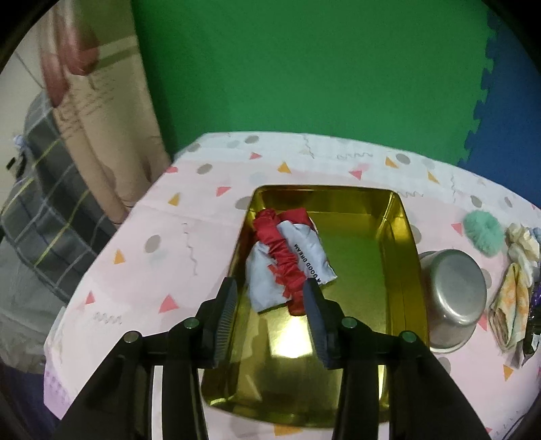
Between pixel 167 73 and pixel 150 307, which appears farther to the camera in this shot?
pixel 167 73

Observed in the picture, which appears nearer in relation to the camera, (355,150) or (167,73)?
(355,150)

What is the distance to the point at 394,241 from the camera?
0.210 m

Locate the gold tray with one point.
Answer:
(406,257)

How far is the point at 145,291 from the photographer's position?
8.90 inches

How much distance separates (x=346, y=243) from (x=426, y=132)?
0.308 m

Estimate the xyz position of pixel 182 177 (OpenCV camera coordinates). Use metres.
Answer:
(-0.169, -0.102, 0.371)

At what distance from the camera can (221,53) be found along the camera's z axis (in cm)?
31.6

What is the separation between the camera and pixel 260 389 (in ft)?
0.489

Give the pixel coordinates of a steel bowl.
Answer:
[453, 298]

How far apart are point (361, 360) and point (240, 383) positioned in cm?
15.1

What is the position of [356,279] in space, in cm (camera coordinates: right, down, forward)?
(9.3, 5.3, 20.4)

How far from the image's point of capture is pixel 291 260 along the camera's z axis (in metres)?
0.203

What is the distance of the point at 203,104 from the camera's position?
1.414ft

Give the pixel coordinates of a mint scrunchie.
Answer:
[482, 232]

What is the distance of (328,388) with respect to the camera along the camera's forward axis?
14.1cm

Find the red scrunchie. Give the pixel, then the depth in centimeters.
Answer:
(282, 257), 20.7 centimeters

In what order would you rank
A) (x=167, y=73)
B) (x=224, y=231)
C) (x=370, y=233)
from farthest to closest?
(x=167, y=73) > (x=224, y=231) > (x=370, y=233)

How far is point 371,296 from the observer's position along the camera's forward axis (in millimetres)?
190

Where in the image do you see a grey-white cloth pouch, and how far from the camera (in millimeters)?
(304, 250), 205 millimeters

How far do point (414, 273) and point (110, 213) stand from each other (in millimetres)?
573

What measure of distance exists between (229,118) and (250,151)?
0.139 metres
